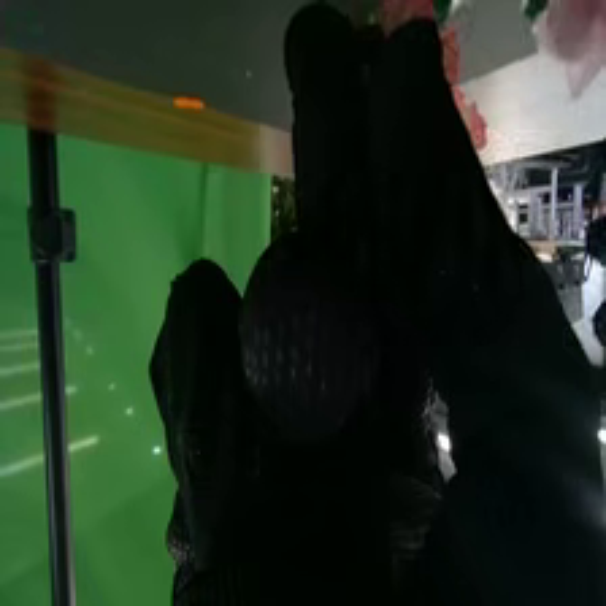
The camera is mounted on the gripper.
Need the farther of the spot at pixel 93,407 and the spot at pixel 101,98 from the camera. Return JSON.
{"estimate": "spot at pixel 93,407"}

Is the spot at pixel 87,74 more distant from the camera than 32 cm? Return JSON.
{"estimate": false}

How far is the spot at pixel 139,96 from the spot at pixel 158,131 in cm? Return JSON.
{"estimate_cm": 6.6}

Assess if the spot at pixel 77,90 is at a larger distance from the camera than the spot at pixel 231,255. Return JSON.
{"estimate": false}

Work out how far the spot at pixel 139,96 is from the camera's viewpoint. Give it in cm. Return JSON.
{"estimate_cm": 23.0}

